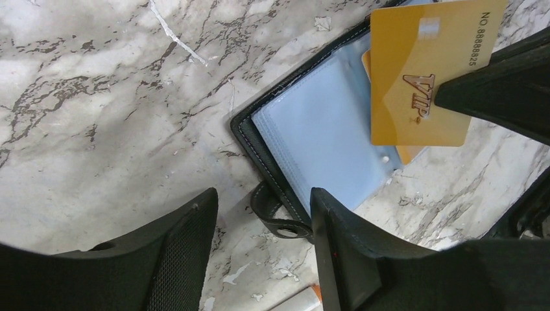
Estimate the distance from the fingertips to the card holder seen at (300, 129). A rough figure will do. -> ~4 cm.
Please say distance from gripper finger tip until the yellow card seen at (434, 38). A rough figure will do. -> ~11 cm.
